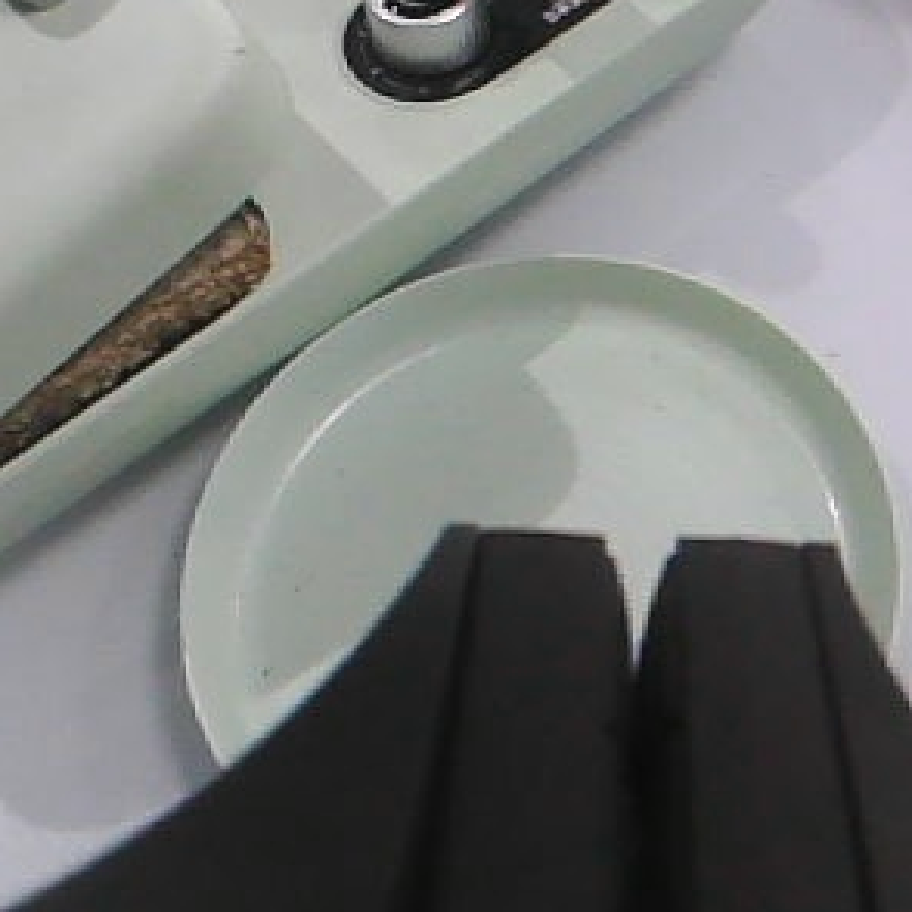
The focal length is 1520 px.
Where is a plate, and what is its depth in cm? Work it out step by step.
Pixel: (618, 401)
Opposite edges: (190, 542), (856, 423)
Size in pixels = √((856 − 190)² + (542 − 423)²) = 677 px
Real size ≈ 17.8 cm
Depth = focal length × real size / size in pixels = 1520 × 17.8 / 677 = 40.0 cm
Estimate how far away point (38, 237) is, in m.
0.333
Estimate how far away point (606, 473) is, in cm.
41.8
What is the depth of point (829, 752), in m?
0.085
